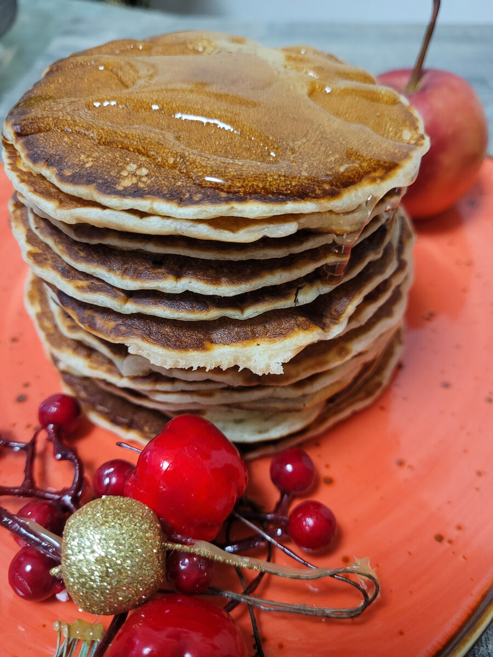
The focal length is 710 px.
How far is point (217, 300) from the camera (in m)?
0.164
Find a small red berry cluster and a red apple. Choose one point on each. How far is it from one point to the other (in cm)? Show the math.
Small red berry cluster: pixel (308, 512), depth ≈ 16.6 cm
Red apple: pixel (446, 138), depth ≈ 24.4 cm
Offset in the image plane ≈ 12.1 cm
Depth offset = 24.4 - 16.6 = 7.8 cm
Straight-line distance = √(offset in the image plane² + depth offset²) = √(12.1² + 7.8²) = 14.4 cm
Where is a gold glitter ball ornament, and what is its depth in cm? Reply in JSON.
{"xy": [112, 554], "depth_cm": 14.2}
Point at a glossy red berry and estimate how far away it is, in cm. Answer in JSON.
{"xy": [189, 477], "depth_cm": 15.4}
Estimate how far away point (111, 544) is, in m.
0.143
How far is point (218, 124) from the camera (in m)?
0.164
